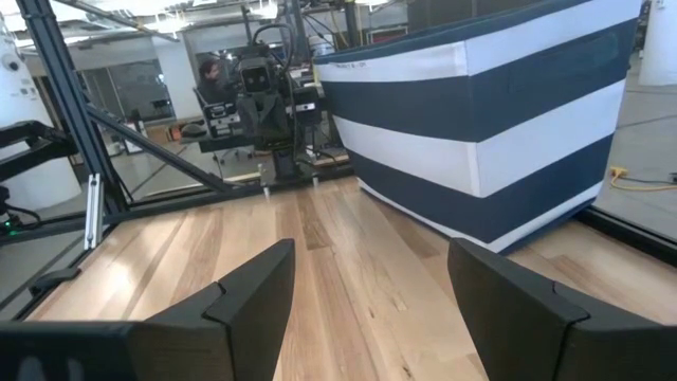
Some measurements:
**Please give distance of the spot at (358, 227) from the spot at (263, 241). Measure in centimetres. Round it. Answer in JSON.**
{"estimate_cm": 15}

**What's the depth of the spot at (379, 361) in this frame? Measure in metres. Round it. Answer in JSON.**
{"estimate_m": 0.30}

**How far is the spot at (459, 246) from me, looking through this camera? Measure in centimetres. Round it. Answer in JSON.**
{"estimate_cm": 10}

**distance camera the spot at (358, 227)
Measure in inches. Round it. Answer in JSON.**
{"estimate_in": 21}

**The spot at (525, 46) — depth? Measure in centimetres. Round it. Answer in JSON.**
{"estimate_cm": 31}

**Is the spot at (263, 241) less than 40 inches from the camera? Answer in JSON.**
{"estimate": true}

